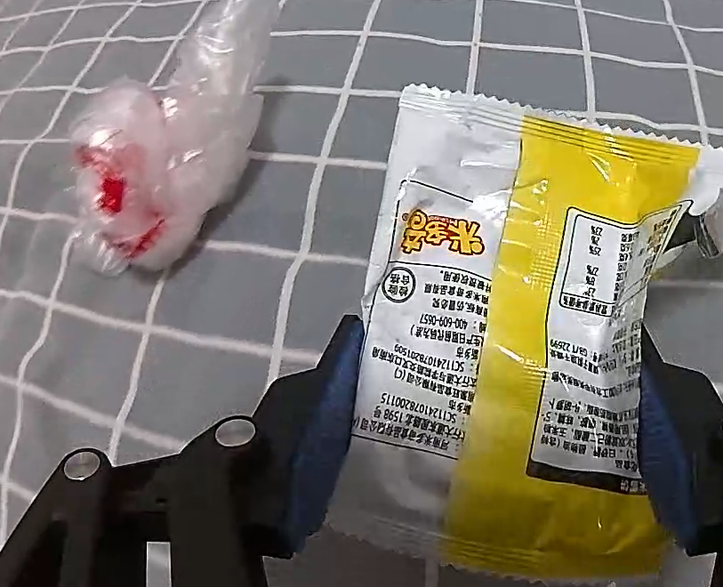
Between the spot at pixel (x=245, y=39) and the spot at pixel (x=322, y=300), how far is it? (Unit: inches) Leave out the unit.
3.6

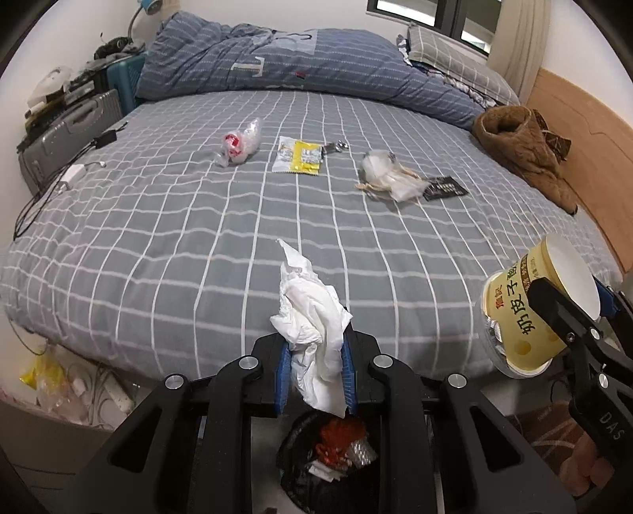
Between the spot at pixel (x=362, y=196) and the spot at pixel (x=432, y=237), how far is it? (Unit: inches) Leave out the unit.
4.7

